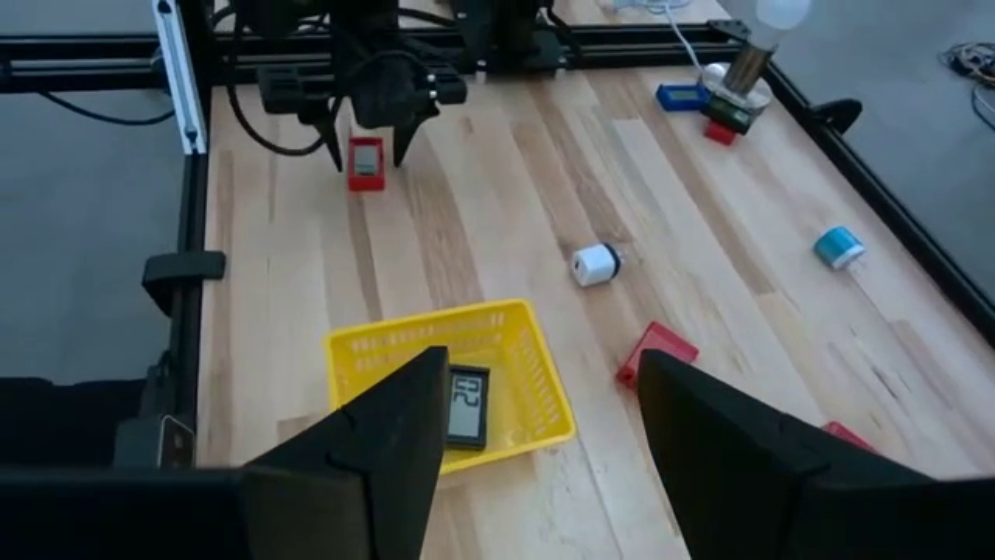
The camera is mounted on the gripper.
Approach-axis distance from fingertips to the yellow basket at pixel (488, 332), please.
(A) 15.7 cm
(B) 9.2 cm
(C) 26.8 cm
(C) 26.8 cm
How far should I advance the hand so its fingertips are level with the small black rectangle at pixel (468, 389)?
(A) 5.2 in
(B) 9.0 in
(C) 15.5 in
(B) 9.0 in
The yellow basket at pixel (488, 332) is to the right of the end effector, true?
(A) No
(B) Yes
(A) No
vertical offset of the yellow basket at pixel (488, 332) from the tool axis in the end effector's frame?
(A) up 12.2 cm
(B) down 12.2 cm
(B) down 12.2 cm
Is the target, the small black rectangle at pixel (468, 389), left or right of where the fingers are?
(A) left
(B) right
(A) left
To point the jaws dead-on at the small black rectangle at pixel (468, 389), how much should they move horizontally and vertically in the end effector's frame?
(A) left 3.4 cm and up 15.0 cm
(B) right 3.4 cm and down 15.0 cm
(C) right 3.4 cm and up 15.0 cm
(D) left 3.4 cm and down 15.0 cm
(D) left 3.4 cm and down 15.0 cm
